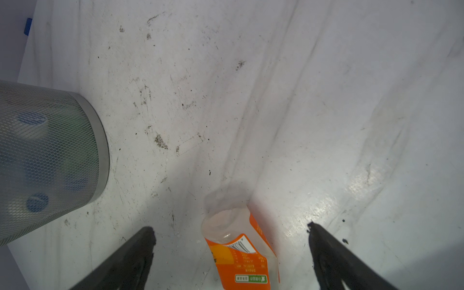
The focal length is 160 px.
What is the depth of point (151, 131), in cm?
25.1
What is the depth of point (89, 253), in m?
0.358
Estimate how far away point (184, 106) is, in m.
0.224
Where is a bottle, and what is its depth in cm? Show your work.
Pixel: (243, 255)
Endpoints: (215, 263), (268, 242)
Size in the image = sqrt((268 - 215)^2 + (263 - 242)^2) = 57 px
Real size ≈ 6.6 cm
Depth = focal length * real size / size in the image = 160 * 6.6 / 57 = 18.5 cm
